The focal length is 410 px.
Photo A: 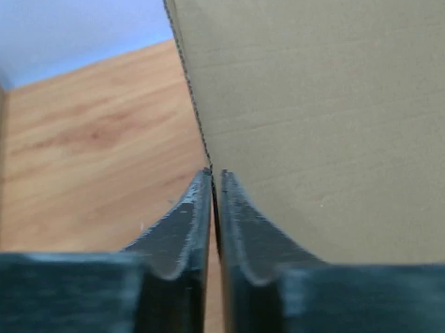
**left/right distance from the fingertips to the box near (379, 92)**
right 9.2 cm

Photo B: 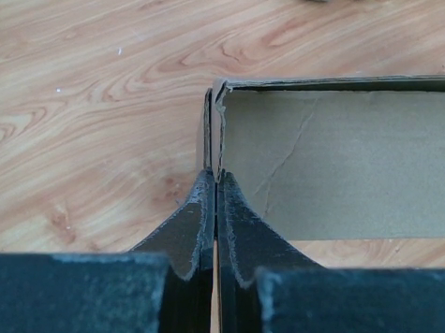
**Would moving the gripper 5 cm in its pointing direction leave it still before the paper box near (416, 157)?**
no

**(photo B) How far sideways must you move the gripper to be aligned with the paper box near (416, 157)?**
right 9.9 cm

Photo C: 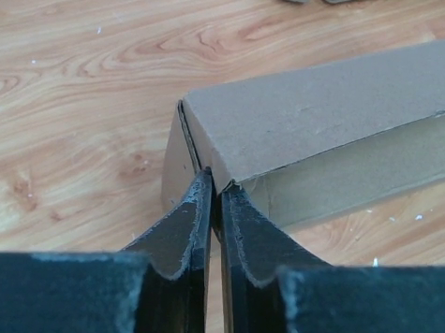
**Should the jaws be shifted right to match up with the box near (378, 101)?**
yes

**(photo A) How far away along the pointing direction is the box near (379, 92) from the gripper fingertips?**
approx. 8.3 cm

